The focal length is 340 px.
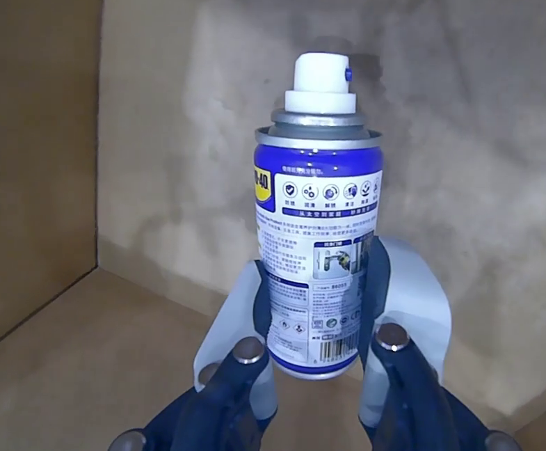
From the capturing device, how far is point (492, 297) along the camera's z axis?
0.148 m

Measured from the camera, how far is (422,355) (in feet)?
0.236

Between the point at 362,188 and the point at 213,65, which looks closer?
the point at 362,188

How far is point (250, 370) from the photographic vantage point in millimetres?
83

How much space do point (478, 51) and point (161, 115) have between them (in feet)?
0.434

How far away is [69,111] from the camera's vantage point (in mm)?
157

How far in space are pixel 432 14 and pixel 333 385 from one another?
7.13 inches

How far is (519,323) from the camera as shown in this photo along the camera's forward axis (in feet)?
0.489

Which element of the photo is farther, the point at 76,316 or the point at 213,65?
the point at 76,316

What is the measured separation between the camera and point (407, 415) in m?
0.063

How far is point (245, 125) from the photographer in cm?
15.1

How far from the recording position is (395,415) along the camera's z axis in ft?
0.216

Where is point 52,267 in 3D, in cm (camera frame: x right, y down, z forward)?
(-11.2, 2.3, 18.9)

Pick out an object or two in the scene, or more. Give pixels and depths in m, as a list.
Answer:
- blue spray can (316,194): 0.096 m

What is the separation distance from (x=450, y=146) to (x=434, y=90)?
0.074 ft

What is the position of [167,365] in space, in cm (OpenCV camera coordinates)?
(-5.1, 6.9, 16.9)

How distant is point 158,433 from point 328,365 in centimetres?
5.9

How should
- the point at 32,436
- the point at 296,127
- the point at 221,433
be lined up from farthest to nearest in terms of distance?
the point at 32,436, the point at 296,127, the point at 221,433
